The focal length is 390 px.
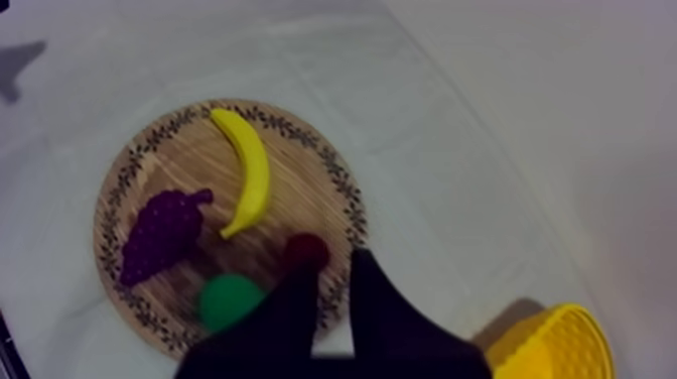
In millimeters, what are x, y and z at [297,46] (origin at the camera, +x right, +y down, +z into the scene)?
(-73, -202, 521)

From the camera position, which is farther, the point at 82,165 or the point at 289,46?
the point at 289,46

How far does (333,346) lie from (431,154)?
10.94 inches

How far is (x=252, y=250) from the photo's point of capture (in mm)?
411

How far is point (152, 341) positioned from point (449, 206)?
39.0cm

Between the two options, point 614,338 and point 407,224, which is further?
point 614,338

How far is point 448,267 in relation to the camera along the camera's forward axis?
0.470 metres

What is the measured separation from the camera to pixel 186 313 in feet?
1.193

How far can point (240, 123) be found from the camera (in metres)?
0.424

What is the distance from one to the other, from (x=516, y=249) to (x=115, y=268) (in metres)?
0.504

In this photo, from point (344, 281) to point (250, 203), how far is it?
5.13 inches

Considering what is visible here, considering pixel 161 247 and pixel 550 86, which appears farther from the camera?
pixel 550 86

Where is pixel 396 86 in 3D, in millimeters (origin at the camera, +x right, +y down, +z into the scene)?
(67, -149, 545)

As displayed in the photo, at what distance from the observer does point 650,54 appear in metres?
0.376

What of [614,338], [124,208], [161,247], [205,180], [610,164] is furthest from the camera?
[614,338]

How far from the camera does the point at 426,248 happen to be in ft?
1.542

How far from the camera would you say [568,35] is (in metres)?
0.452

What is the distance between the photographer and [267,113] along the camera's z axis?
1.515 ft

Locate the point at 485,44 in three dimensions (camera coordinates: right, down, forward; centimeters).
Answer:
(20.8, -22.4, 54.7)

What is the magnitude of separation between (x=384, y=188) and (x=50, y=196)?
1.335 feet

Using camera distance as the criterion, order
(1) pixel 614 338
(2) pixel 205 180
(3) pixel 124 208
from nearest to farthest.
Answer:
(3) pixel 124 208, (2) pixel 205 180, (1) pixel 614 338

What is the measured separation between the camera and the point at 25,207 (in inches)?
13.46

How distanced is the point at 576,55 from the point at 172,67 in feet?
1.795
